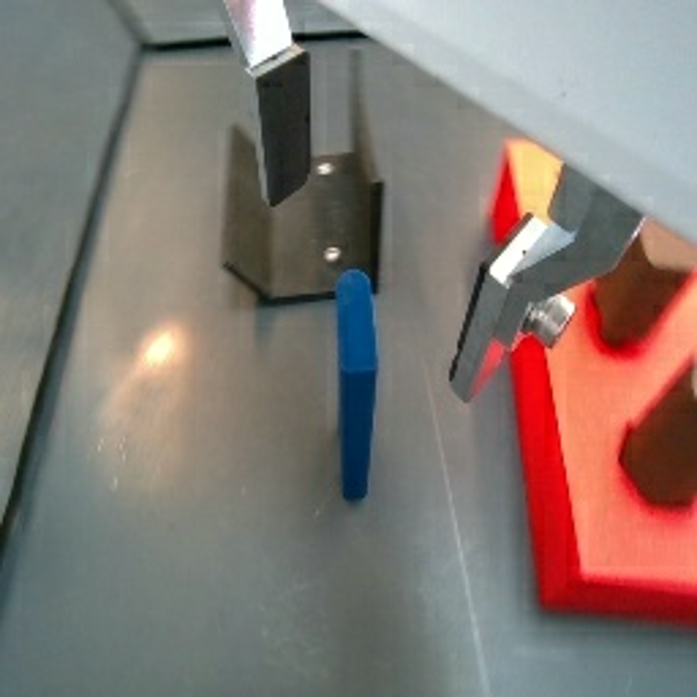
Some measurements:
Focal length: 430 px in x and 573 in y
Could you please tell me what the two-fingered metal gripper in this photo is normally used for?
It is normally used for grasping and holding objects.
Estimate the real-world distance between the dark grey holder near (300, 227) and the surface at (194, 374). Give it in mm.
118
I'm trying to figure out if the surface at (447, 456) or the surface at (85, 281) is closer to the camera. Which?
surface at (447, 456)
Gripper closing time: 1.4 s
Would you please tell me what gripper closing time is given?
1.4 s
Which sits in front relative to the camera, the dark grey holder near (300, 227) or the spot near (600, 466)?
spot near (600, 466)
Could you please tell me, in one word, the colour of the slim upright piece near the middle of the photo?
Blue
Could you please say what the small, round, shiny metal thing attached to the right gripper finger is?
A screw or bolt head
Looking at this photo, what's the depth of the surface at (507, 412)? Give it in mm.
268
